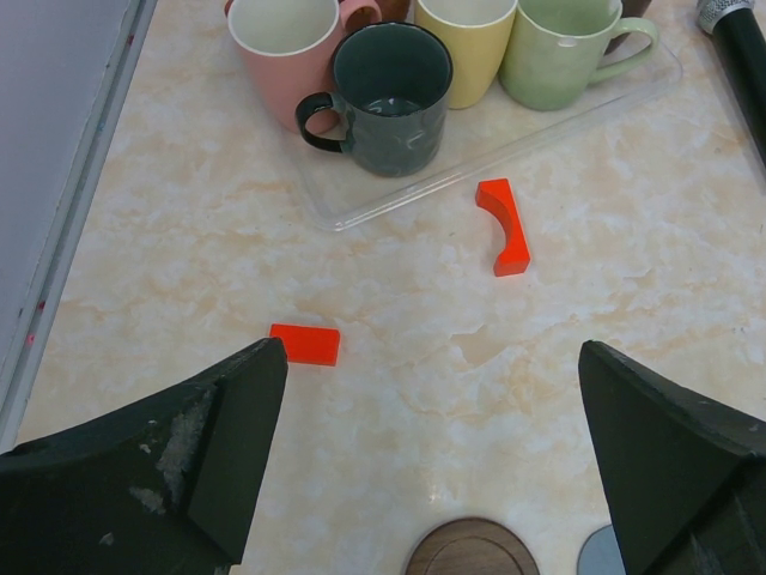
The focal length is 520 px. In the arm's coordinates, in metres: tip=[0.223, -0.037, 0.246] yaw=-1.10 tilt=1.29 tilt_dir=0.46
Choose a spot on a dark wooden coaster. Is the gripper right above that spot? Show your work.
Dark wooden coaster: pixel (470, 548)
Spot straight below the gripper: (417, 451)
Error right in the picture ≈ 0.036 m
Error up in the picture ≈ -0.061 m
Picture right, in the arm's axes = (cos(yaw), sin(yaw)) = (cos(-1.10), sin(-1.10)) = (0.454, -0.891)
Picture up, in the arm's axes = (-sin(yaw), cos(yaw)) = (0.891, 0.454)
Move = error right × picture right + error up × picture up = 0.036 × (0.454, -0.891) + (-0.061) × (0.891, 0.454) = (-0.038, -0.060) m
New position = tip + move = (0.223, -0.037) + (-0.038, -0.060) = (0.185, -0.097) m
Distance to move = √((-0.038)² + (-0.060)²) = 0.071 m
Lined up (within 0.02 m)? 0.071 ≥ 0.02, so no
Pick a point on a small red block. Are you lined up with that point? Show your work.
Small red block: pixel (309, 342)
Spot straight below the gripper: (417, 451)
Error right in the picture ≈ -0.080 m
Error up in the picture ≈ 0.074 m
Picture right, in the arm's axes = (cos(yaw), sin(yaw)) = (cos(-1.10), sin(-1.10)) = (0.454, -0.891)
Picture up, in the arm's axes = (-sin(yaw), cos(yaw)) = (0.891, 0.454)
Move = error right × picture right + error up × picture up = -0.080 × (0.454, -0.891) + 0.074 × (0.891, 0.454) = (0.030, 0.105) m
New position = tip + move = (0.223, -0.037) + (0.030, 0.105) = (0.253, 0.068) m
Distance to move = √(0.030² + 0.105²) = 0.109 m
Lined up (within 0.02 m)? 0.109 ≥ 0.02, so no
